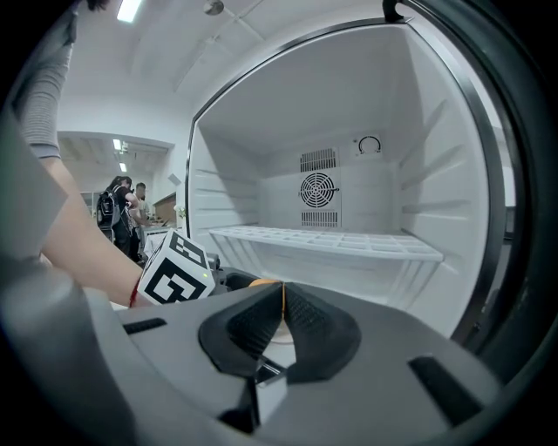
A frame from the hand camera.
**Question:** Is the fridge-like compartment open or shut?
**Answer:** open

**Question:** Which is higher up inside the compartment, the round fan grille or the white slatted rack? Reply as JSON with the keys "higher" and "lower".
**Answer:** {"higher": "round fan grille", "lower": "white slatted rack"}

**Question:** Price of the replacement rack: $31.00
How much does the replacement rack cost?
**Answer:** $31.00

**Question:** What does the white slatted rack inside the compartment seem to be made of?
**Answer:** It seems to be made of white plastic or coated wire.

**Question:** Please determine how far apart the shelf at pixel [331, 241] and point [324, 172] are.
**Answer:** approx 7.7 in

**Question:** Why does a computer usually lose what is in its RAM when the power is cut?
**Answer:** Ordinary RAM is volatile, so it needs constant power to keep its data.

